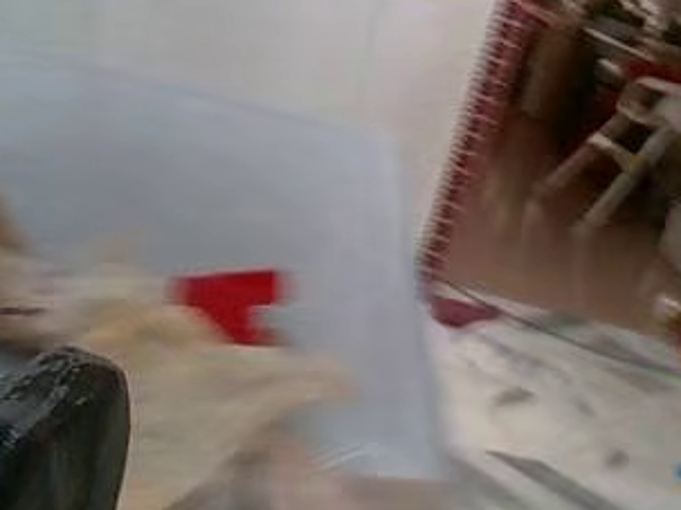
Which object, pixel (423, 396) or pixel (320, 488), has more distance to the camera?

I think pixel (423, 396).

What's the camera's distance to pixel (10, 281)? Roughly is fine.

Maybe 407mm.

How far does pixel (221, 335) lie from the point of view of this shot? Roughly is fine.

Roughly 418mm from the viewpoint.

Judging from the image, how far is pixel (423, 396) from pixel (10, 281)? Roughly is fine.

My estimate is 198mm.

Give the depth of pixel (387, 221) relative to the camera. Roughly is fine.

About 697mm from the camera.

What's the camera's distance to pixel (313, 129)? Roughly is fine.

Somewhere near 895mm.

